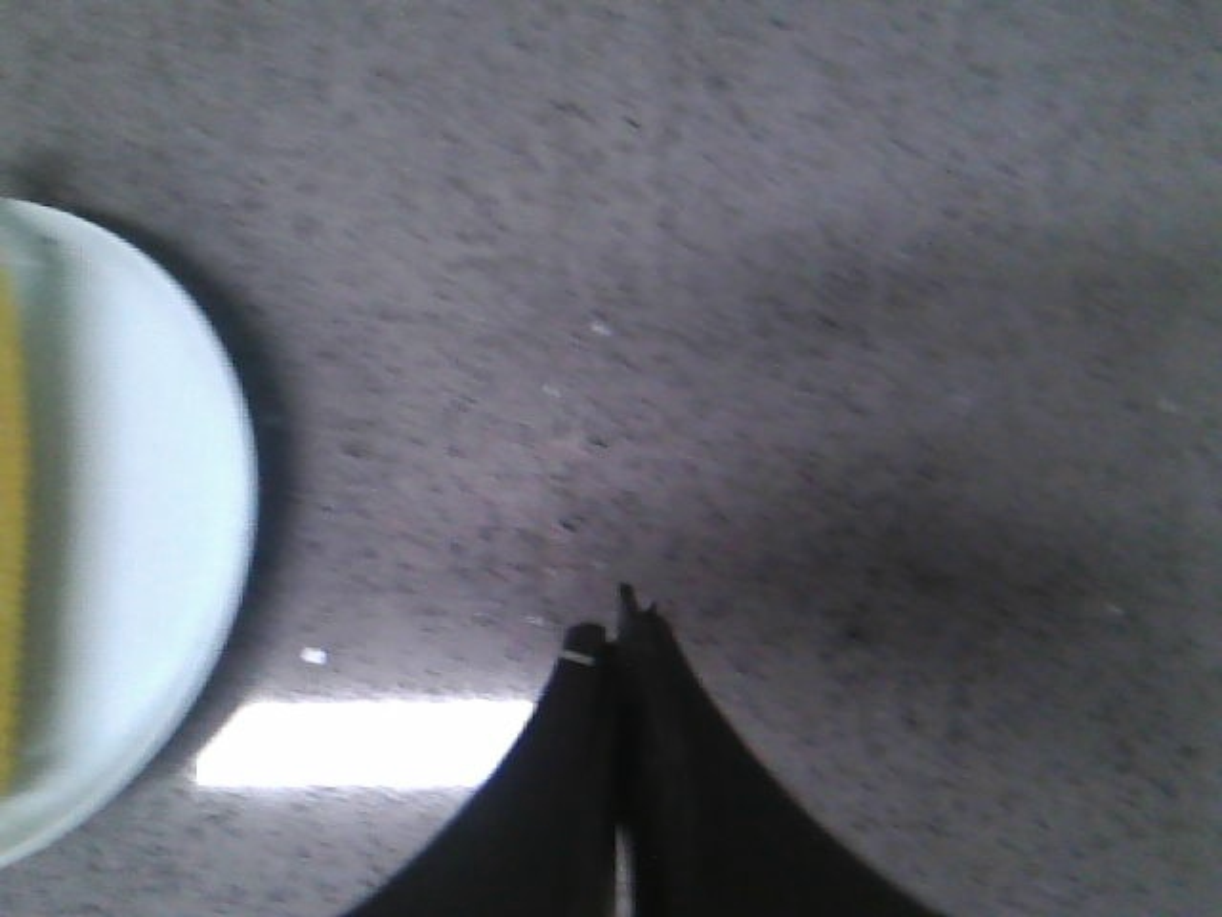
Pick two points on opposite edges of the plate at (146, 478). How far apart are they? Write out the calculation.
True size ≈ 13.9 cm
Edge pixels: (125, 787), (137, 250)
Apparent size = sqrt((137 - 125)^2 + (787 - 250)^2) = 537 px
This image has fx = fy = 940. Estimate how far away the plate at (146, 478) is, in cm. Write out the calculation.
Distance = focal length * true size / apparent size = 940 * 13.9 / 537 = 24.3 cm
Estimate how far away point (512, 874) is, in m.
0.066
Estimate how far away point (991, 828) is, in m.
0.240
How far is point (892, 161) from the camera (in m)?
0.264
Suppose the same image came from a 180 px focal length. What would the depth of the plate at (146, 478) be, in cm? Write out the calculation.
Distance = focal length * true size / apparent size = 180 * 13.9 / 537 = 4.7 cm
